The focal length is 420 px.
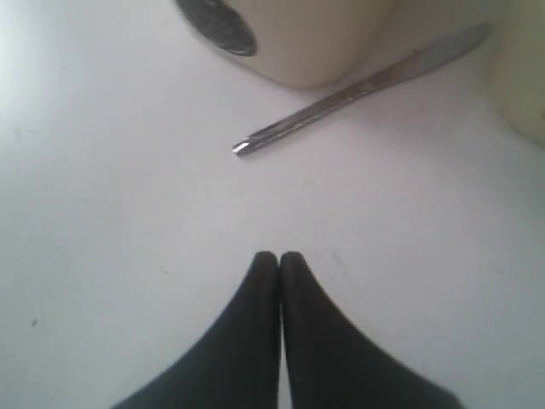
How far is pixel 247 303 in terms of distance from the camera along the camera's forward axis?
0.087 meters

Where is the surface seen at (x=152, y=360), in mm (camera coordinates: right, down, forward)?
(-74, 110, 266)

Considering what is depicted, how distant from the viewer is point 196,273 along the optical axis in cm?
28.5

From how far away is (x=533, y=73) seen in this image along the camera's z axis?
0.228 meters

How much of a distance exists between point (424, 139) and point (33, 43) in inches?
14.28

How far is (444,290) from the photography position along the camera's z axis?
0.851ft

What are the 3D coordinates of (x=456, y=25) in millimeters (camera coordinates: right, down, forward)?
(144, -125, 331)

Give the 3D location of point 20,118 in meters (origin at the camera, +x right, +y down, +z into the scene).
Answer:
(-0.216, -0.058, 0.364)

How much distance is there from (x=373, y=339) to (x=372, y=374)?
0.205m

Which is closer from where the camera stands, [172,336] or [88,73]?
[172,336]

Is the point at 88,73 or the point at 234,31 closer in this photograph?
the point at 234,31

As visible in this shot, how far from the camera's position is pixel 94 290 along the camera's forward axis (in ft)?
0.955

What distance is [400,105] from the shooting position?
31.8cm

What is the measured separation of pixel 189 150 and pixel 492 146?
0.221 metres

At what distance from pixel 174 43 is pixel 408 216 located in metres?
0.248

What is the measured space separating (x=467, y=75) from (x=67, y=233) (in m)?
0.322

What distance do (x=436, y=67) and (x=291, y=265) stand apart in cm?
27.3

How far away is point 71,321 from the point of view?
28.4 cm

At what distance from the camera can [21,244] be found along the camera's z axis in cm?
31.4

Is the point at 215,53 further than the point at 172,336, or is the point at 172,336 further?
the point at 215,53

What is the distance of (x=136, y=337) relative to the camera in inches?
10.77
